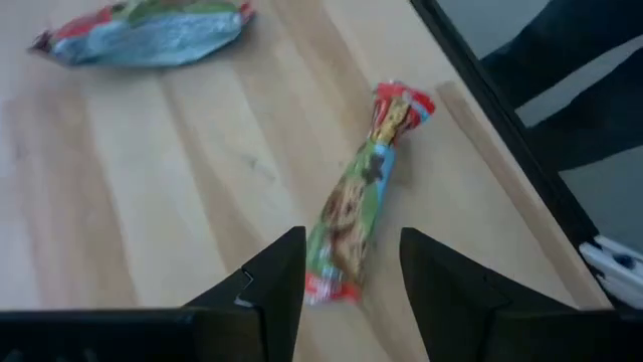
Operator: Estimate depth: point (333,120). Report lengths in cm.
Robot: Its depth is about 21 centimeters.
Operator: Report the depth value at point (197,100). Report lengths in cm.
Robot: Estimated at 20 centimeters.
Operator: When you look at this photo, can you tell me which of the two, point (68,198) or point (290,77), is positioned farther away from the camera that took it?
Robot: Point (290,77) is further away.
Operator: how far is it point (333,120) to point (290,77)
Report lengths in cm.
Robot: Around 4 centimeters.
